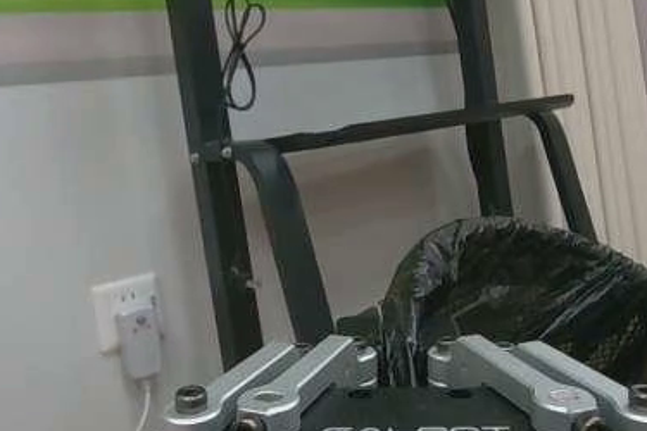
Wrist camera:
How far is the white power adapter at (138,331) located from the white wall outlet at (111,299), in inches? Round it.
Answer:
roughly 2 inches
